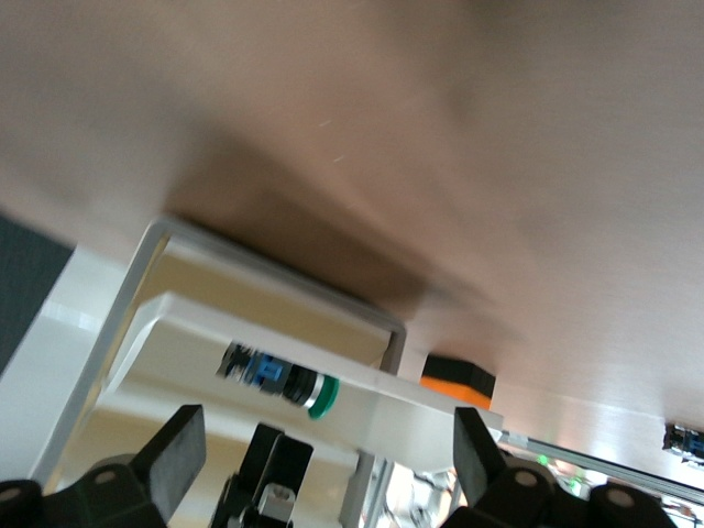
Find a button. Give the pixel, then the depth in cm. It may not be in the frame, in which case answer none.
(281, 380), 28.7 cm

